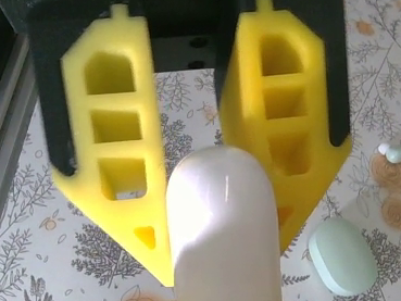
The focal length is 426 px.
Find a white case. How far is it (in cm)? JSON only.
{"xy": [224, 284], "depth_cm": 7.8}
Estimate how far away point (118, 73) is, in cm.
9.8
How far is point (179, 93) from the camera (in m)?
0.39
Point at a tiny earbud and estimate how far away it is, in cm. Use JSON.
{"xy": [394, 153], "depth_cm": 38.3}
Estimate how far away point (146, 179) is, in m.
0.10
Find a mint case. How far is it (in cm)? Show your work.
Position in the image: (344, 255)
Edge pixels: (324, 220), (360, 293)
Span in pixels = sqrt((360 - 324)^2 + (293 - 220)^2) = 81 px
True span ≈ 5.9 cm
Distance = focal length * true span / span in pixels = 426 * 5.9 / 81 = 31.0 cm
